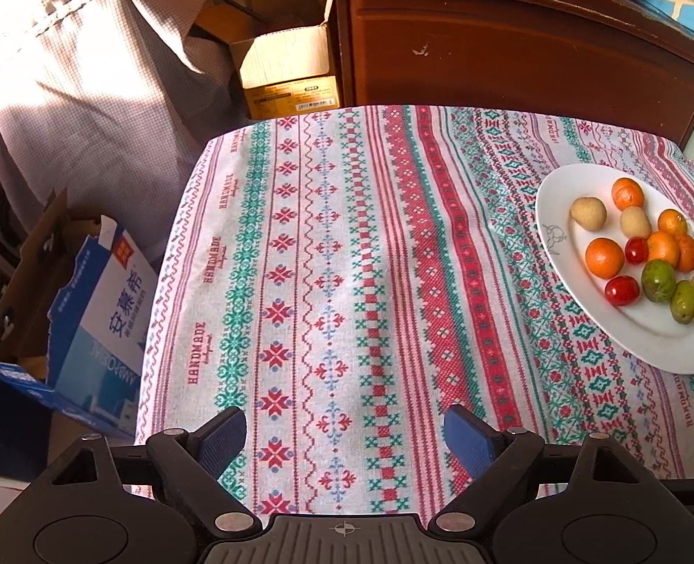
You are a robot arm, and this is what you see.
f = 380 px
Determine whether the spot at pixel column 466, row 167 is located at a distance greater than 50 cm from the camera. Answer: No.
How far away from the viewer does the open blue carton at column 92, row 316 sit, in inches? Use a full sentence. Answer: The open blue carton at column 92, row 316 is at a depth of 14.6 in.
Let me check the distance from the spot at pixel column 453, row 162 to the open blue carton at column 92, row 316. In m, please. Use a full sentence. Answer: Taking depth into account, the spot at pixel column 453, row 162 and the open blue carton at column 92, row 316 are 0.418 m apart.
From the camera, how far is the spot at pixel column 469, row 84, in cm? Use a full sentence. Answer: The spot at pixel column 469, row 84 is at a depth of 32.8 cm.
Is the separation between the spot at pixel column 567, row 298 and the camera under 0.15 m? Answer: No.
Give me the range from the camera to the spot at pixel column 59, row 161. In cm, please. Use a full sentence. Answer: Relative to the camera, the spot at pixel column 59, row 161 sits at a depth of 36.4 cm.
